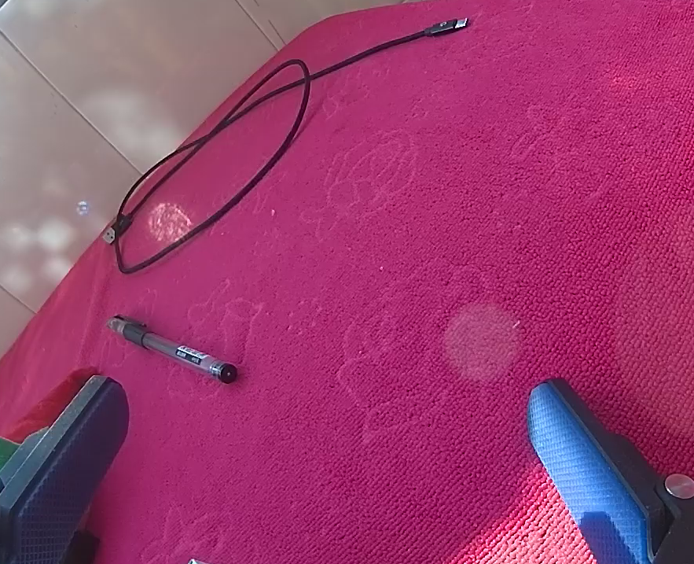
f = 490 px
the black pen at x=170, y=348 depth (from camera): 247 mm.
farther one between the spot at pixel x=77, y=309 and the spot at pixel x=355, y=59: The spot at pixel x=77, y=309.
farther of the spot at pixel x=467, y=65 and the spot at pixel x=35, y=315: The spot at pixel x=35, y=315.
camera-nearest of the spot at pixel x=474, y=244 and the spot at pixel x=262, y=295: The spot at pixel x=474, y=244.
the spot at pixel x=471, y=52 depth: 256 mm.
